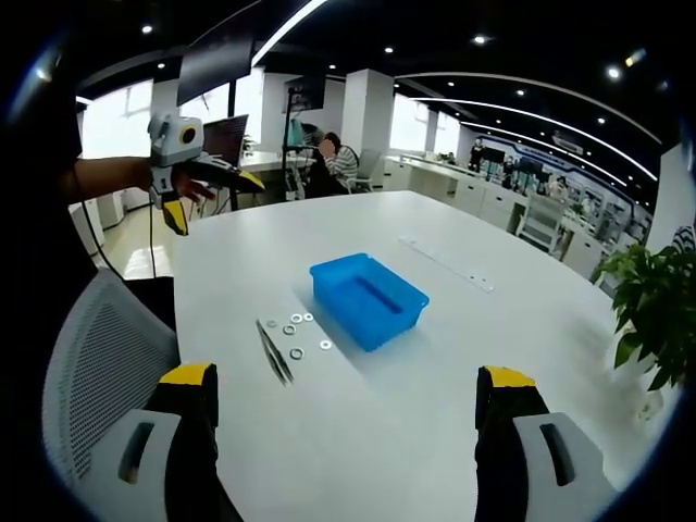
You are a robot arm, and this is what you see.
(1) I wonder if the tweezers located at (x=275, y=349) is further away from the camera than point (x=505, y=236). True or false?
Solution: false
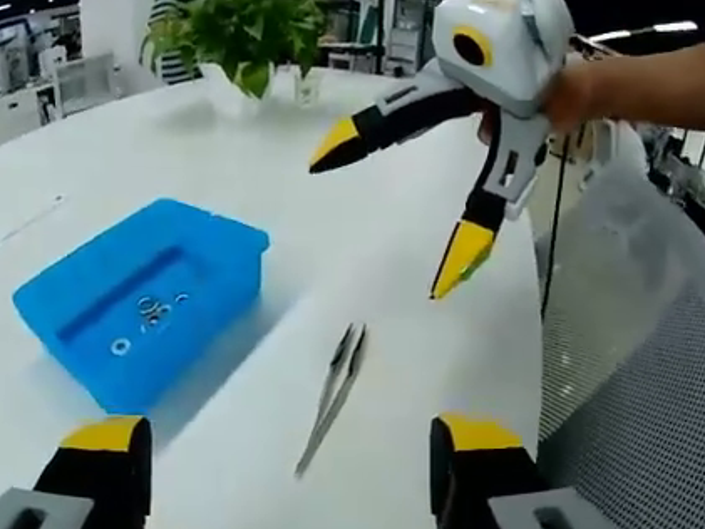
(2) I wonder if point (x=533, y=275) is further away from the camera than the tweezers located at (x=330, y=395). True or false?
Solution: true
